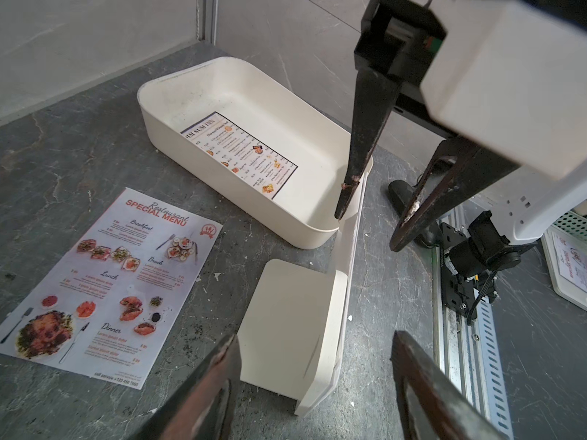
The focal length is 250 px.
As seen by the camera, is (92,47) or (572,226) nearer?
(92,47)

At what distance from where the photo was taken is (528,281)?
0.554m

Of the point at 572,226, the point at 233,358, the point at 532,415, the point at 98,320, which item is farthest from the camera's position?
the point at 572,226

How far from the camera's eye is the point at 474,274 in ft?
1.505

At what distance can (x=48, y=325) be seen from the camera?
0.275 metres

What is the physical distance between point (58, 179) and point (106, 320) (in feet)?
0.644

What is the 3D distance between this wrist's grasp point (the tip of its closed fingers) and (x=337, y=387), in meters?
0.276

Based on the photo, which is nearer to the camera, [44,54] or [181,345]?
[181,345]

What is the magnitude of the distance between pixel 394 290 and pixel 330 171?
0.849 feet

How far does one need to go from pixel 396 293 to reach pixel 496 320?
0.232 metres

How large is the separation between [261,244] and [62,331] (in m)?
0.228

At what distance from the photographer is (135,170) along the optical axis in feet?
1.292

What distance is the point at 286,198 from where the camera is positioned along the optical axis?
0.451m

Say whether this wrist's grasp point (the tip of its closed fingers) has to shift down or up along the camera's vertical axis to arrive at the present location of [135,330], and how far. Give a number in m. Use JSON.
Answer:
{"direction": "down", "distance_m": 0.066}

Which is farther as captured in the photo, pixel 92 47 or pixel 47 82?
pixel 92 47

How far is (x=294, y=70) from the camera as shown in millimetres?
677

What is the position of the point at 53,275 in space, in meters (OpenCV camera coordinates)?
(-0.260, 0.056, 0.298)

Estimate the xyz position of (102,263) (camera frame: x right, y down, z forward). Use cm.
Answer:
(-22.4, 4.8, 31.7)

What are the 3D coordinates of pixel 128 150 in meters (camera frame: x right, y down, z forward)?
(-0.255, -0.102, 0.408)

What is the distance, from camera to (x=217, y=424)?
7.9 centimetres

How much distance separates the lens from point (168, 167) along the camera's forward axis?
415 millimetres

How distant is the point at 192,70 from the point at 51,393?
44.2 cm

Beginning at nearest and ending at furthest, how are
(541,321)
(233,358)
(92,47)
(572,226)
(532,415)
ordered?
(233,358) < (532,415) < (92,47) < (541,321) < (572,226)

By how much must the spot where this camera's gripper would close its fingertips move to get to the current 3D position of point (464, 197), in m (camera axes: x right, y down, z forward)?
(0.075, -0.057, 0.017)

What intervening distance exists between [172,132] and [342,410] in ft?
1.347

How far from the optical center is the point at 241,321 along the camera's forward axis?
1.079 feet

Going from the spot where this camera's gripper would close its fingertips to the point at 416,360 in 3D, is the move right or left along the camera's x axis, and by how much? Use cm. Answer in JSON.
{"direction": "right", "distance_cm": 2.7}
